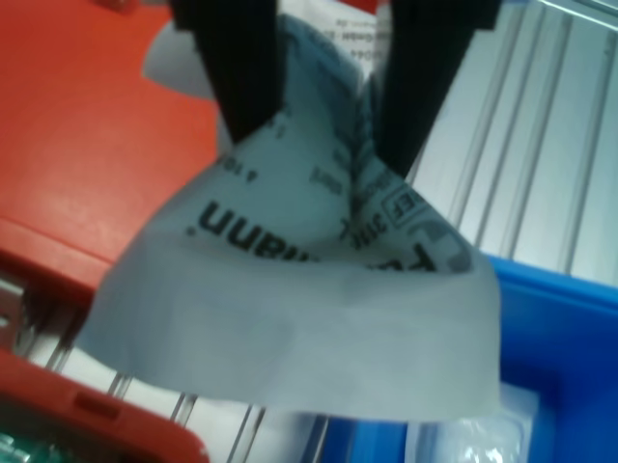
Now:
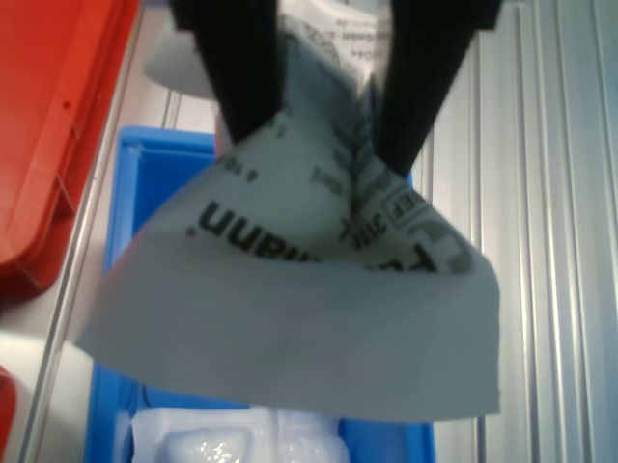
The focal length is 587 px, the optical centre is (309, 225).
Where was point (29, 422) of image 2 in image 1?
out of view
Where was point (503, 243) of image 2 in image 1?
out of view
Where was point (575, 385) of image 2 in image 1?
out of view
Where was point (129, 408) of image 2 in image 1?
out of view
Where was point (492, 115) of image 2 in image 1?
out of view
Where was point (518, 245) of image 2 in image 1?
out of view
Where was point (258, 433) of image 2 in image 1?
out of view
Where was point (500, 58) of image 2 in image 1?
out of view
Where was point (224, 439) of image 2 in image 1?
out of view
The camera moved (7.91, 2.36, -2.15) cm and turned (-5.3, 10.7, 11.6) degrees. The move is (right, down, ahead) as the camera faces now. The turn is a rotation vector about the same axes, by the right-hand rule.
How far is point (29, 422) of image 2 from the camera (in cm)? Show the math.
In image 1: out of view, so can't triangulate
Depth by eye ≈ 34.6 cm
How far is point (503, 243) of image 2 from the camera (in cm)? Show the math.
In image 1: out of view, so can't triangulate
Depth by eye ≈ 45.5 cm
